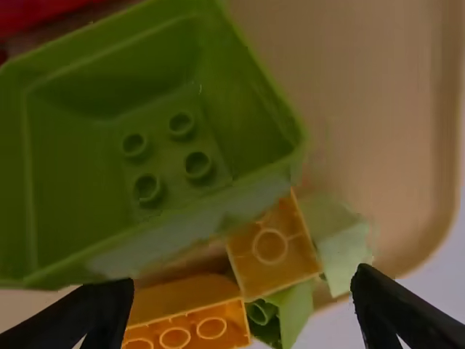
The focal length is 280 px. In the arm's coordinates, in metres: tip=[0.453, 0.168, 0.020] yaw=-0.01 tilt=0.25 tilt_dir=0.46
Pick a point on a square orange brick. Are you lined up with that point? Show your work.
Square orange brick: pixel (272, 248)
Going straight down, the gripper lands at: (232, 257)
Error right in the image ≈ 0.016 m
Error up in the image ≈ 0.002 m
Image right, in the arm's axes = (cos(yaw), sin(yaw)) = (cos(-0.01), sin(-0.01)) = (1.000, -0.010)
Image up, in the arm's axes = (-sin(yaw), cos(yaw)) = (0.010, 1.000)
Move = error right × image right + error up × image up = 0.016 × (1.000, -0.010) + 0.002 × (0.010, 1.000) = (0.016, 0.002) m
New position = tip + move = (0.453, 0.168) + (0.016, 0.002) = (0.469, 0.170) m
Distance to move = √(0.016² + 0.002²) = 0.016 m
Lined up (within 0.02 m)? 0.016 < 0.02, so yes
